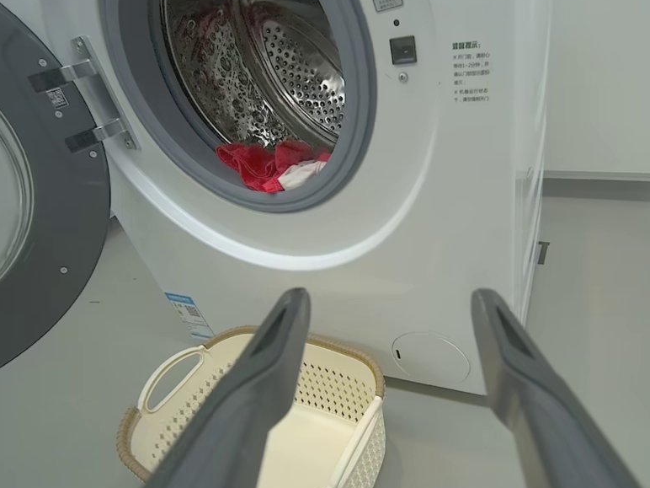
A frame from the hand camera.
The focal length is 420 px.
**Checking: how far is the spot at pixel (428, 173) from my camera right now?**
The camera is 371 mm from the spot at pixel (428, 173).

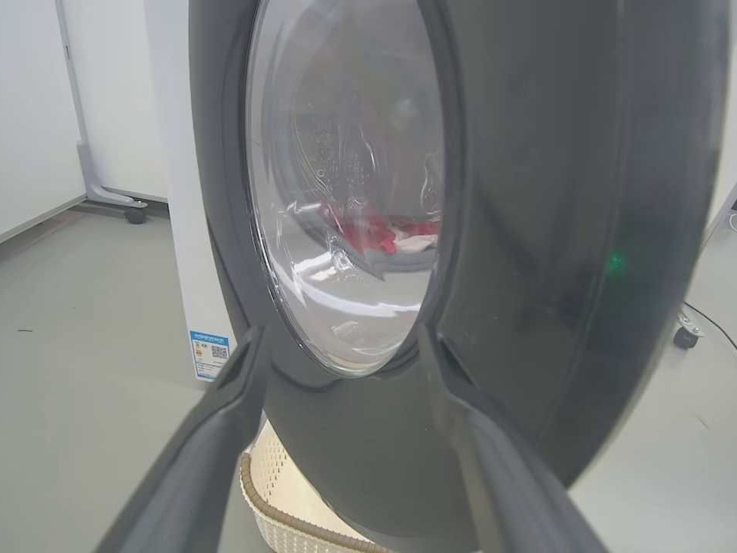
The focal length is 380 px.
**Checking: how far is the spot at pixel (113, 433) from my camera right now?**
The camera is 536 mm from the spot at pixel (113, 433).

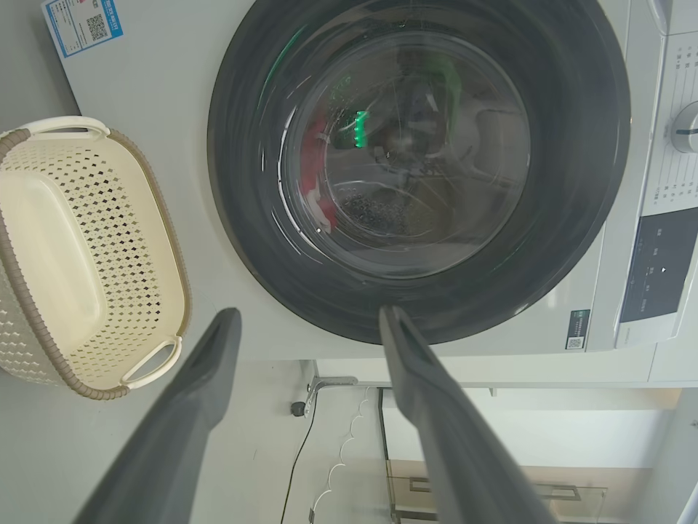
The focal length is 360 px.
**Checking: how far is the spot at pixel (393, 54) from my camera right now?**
The camera is 398 mm from the spot at pixel (393, 54).

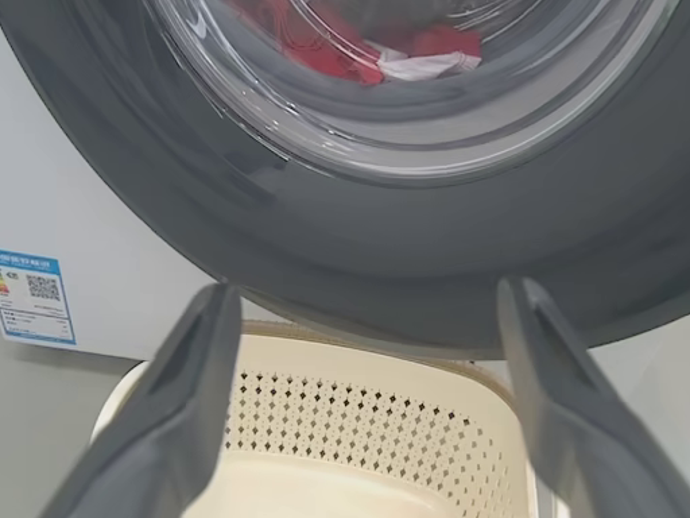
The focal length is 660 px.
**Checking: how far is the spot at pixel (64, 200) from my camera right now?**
The camera is 486 mm from the spot at pixel (64, 200).

